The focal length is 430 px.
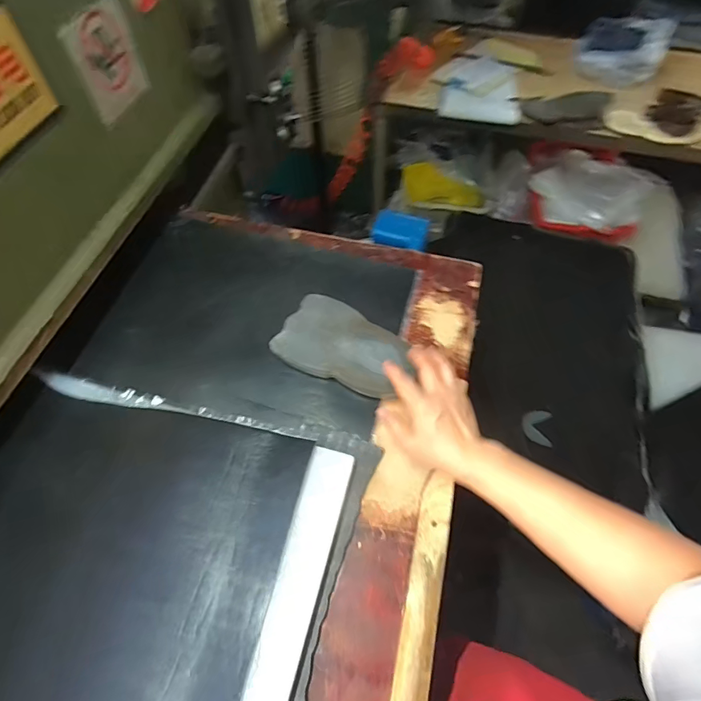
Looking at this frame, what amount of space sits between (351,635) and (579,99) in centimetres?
137.9

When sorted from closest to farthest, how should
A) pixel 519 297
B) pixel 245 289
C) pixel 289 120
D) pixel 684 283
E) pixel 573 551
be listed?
pixel 573 551 → pixel 245 289 → pixel 289 120 → pixel 519 297 → pixel 684 283

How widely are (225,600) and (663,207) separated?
1.82 m

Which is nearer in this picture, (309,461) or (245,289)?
(309,461)

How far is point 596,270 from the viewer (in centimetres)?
115.5

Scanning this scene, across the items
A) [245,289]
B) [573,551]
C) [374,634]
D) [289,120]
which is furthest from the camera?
[289,120]

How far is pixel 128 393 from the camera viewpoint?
0.53 metres

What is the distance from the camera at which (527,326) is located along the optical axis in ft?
3.88

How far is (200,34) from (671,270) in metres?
1.63

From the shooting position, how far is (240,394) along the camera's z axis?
1.785ft

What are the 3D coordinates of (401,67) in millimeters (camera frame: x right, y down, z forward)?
(154, -854, 1285)

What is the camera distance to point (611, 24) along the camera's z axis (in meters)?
1.26

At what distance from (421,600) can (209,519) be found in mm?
232

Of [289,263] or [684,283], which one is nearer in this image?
[289,263]

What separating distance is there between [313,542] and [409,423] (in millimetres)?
162

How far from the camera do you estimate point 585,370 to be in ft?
3.41

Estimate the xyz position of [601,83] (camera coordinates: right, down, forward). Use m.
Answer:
(0.767, -0.816, 1.298)

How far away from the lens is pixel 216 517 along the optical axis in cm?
44.9

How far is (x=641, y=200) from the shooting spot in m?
1.46

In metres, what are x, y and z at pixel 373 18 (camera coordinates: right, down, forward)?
(0.066, -0.950, 1.218)

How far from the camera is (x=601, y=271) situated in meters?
1.15

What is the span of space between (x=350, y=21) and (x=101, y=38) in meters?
0.91

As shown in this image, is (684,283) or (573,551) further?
(684,283)
